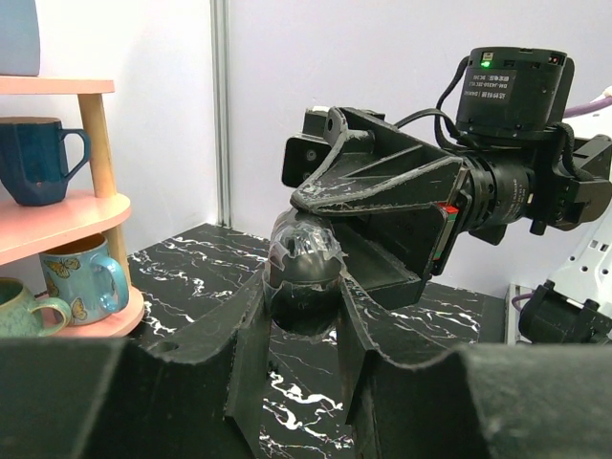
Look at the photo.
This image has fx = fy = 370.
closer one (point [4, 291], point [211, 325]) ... point [211, 325]
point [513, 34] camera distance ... 0.633 meters
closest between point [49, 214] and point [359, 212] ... point [359, 212]
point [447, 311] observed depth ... 0.667 meters
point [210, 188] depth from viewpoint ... 1.004 meters
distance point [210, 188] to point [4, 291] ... 0.582 meters
